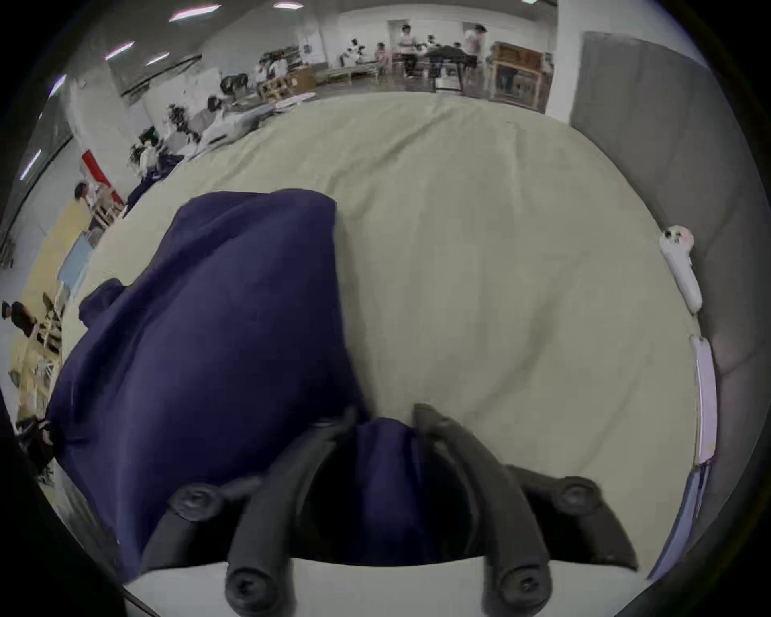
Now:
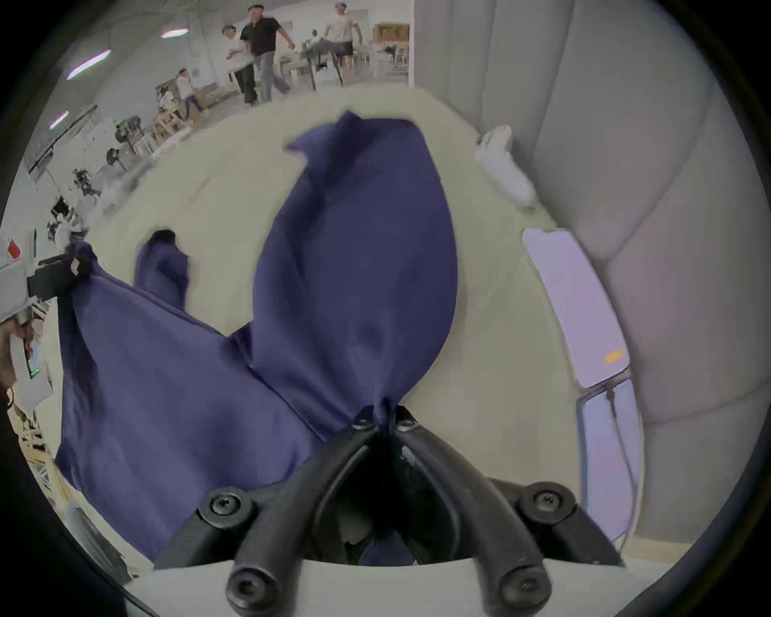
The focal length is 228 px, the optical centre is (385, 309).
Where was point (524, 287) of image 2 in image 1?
[692, 386]
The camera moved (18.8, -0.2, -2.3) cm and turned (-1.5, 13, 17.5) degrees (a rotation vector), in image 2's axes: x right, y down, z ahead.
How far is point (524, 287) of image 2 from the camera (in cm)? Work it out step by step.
Same point in image 1: (692, 386)
Lens distortion: too large to triangulate
Estimated depth ≈ 15.8 cm
